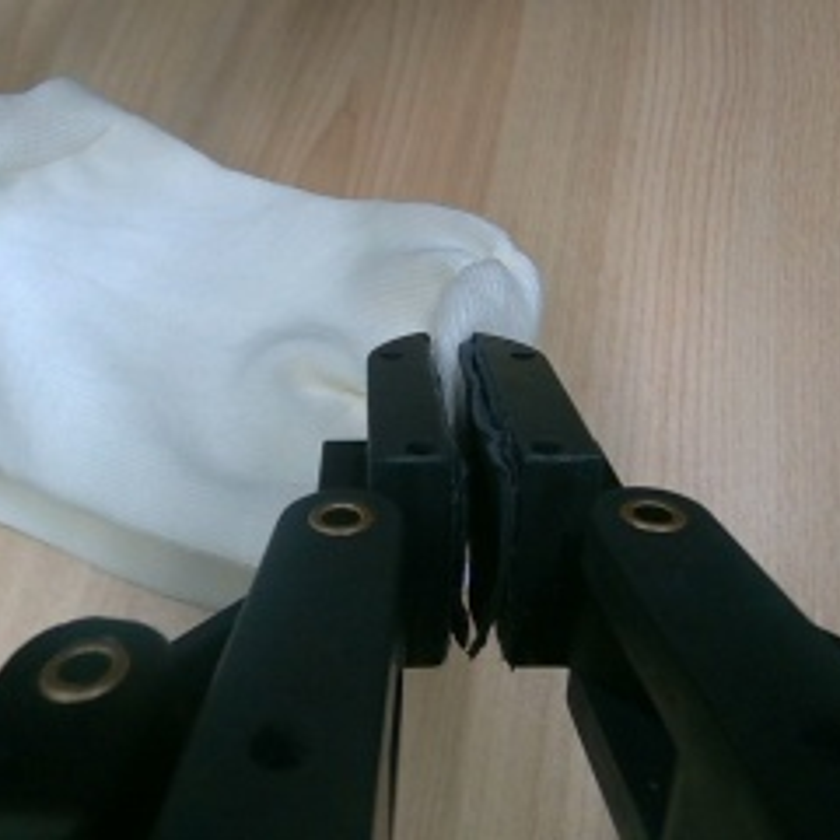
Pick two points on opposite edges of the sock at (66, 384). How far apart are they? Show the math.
Actual span ≈ 9.3 cm
Opposite edges: (19, 525), (152, 127)
Apparent span = sqrt((152 - 19)^2 + (525 - 127)^2) = 420 px
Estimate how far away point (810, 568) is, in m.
0.131
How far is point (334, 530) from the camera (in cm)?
7.5
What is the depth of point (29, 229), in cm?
16.1
